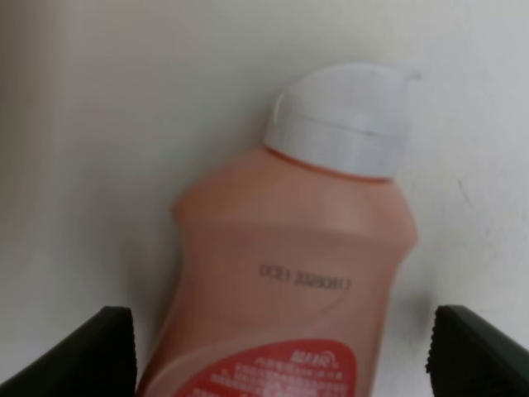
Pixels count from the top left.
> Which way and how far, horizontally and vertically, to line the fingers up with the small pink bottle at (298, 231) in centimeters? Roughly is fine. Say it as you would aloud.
right by zero centimetres, then up by four centimetres
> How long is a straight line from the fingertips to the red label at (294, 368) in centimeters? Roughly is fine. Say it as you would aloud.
three centimetres
